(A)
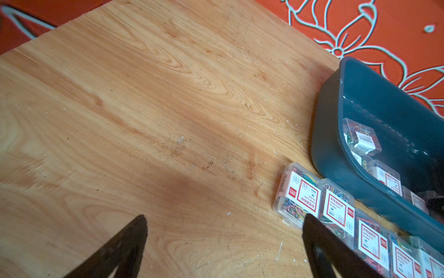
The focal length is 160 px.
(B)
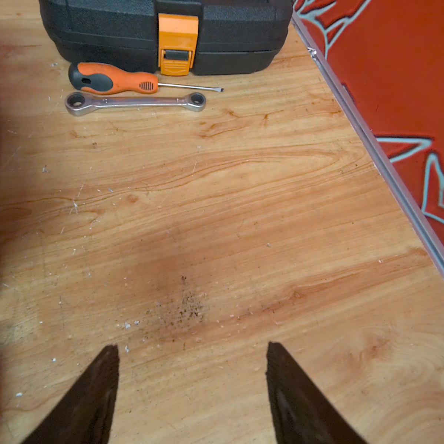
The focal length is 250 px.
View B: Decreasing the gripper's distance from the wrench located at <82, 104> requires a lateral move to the left.
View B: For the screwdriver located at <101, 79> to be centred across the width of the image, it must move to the right.
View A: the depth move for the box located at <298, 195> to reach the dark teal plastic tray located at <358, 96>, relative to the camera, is farther
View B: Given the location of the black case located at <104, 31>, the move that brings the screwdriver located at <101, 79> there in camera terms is 1 centimetre to the right, 3 centimetres up and 1 centimetre back.
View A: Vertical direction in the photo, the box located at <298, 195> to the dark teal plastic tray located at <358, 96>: up.
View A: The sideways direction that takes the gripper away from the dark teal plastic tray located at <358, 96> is left.
